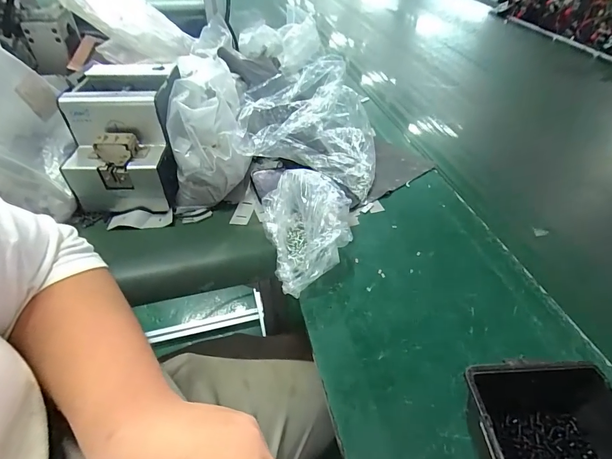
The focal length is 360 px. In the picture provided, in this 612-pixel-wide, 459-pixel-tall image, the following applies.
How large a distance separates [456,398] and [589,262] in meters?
1.082

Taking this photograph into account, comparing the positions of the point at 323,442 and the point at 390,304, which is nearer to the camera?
the point at 390,304

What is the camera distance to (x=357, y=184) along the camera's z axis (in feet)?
1.841

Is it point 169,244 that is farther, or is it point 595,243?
point 595,243

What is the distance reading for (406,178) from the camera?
0.593 m

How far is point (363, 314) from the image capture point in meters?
0.407

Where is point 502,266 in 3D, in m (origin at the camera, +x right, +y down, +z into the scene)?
(0.248, 0.047, 0.458)

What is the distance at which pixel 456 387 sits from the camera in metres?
0.347

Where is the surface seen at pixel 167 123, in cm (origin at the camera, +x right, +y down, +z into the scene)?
(-18.5, -14.2, 48.3)

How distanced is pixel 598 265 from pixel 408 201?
928mm

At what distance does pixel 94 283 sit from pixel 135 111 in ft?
0.859

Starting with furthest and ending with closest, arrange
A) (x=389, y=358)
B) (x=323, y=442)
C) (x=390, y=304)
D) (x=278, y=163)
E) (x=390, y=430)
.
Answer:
1. (x=278, y=163)
2. (x=323, y=442)
3. (x=390, y=304)
4. (x=389, y=358)
5. (x=390, y=430)

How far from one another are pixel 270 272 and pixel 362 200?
0.186m

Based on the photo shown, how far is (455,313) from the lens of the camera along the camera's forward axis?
0.412m

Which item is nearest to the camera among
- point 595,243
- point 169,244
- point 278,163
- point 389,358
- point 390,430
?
point 390,430

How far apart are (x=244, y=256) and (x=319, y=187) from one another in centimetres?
13.3

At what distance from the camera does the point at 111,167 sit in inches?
18.60

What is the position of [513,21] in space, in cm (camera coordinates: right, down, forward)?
(75.9, -76.1, 132.4)

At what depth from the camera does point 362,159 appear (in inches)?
23.80

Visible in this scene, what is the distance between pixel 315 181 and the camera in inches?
18.66

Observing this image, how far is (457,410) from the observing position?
1.096ft

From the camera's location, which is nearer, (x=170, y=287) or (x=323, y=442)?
(x=170, y=287)

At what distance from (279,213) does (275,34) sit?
49.7 cm
